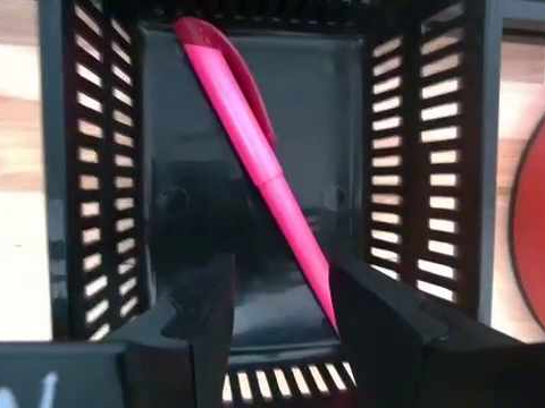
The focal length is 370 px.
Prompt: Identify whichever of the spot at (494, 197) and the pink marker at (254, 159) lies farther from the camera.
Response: pink marker at (254, 159)

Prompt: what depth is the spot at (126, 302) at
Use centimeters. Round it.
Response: 12

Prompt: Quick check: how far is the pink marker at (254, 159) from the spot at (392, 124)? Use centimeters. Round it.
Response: 5

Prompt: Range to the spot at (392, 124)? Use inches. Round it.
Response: 5

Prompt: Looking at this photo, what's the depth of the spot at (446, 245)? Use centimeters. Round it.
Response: 12

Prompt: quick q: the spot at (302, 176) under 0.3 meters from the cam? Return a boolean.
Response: True

